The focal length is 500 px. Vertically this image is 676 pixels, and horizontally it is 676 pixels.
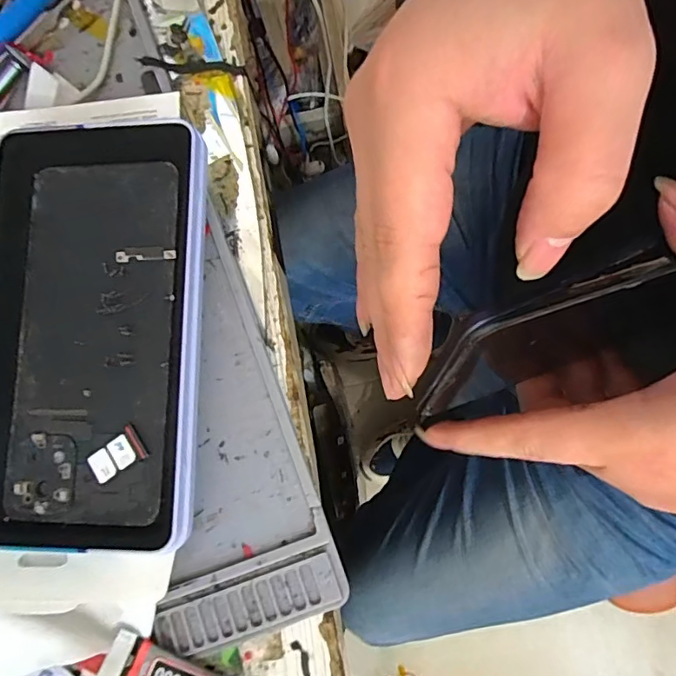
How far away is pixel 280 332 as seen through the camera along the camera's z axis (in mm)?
237

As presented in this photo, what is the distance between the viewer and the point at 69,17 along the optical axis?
27.4cm

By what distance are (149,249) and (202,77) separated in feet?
0.34

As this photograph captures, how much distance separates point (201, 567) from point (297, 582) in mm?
42

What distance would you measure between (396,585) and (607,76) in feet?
1.48

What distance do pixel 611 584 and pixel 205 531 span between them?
0.35 meters

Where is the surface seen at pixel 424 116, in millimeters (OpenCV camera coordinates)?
(23, -59, 137)

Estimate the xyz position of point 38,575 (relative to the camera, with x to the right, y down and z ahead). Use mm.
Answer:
(-128, 101, 208)

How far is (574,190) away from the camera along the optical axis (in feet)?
0.45

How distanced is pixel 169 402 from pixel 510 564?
1.134 feet

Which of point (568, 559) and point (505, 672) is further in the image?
point (505, 672)

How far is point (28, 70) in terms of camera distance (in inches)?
10.33

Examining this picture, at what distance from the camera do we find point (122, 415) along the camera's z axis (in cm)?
21.4

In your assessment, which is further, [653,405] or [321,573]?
[321,573]

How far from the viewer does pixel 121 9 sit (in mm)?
268

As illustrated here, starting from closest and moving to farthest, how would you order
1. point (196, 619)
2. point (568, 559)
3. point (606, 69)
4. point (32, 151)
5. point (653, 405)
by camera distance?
point (606, 69) < point (653, 405) < point (196, 619) < point (32, 151) < point (568, 559)

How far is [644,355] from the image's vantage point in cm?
25.4

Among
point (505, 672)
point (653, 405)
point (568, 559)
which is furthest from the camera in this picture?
point (505, 672)

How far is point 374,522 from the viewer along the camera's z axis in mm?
532

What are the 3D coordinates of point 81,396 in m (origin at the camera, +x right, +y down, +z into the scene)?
(-0.113, 0.026, 0.217)

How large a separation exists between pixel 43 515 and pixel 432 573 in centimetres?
35.2

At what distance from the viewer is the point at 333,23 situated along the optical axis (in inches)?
24.52
